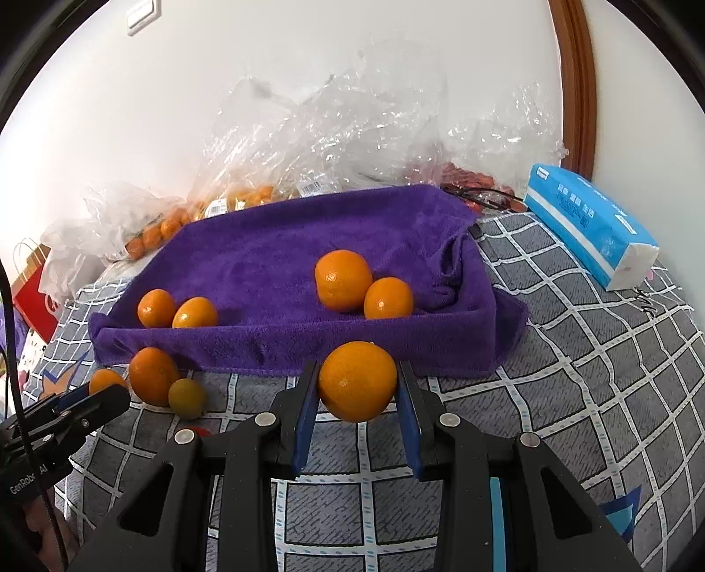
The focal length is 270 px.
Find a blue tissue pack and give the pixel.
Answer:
(590, 225)

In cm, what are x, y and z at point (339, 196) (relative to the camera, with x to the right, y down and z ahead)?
(-2.0, -11.7, 29.1)

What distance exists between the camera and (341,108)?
263 millimetres

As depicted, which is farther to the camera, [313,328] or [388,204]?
[388,204]

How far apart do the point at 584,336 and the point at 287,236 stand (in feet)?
0.973

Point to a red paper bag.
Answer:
(32, 295)

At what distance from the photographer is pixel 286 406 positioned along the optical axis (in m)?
0.084

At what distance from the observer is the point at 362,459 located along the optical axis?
118 millimetres

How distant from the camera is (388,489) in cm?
10.4

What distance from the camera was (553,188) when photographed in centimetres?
20.8

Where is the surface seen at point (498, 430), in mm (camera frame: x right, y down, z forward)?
(71, 66, 112)

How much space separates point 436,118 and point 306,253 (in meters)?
0.203

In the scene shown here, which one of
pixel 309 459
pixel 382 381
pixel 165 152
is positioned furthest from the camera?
pixel 165 152

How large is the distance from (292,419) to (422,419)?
4.1 centimetres

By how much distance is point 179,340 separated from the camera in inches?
6.05

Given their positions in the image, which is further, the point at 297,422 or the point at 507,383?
the point at 507,383

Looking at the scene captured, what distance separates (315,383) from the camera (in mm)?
101

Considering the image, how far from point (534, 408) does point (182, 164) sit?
59.5 centimetres

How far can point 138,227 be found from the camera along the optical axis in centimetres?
30.9
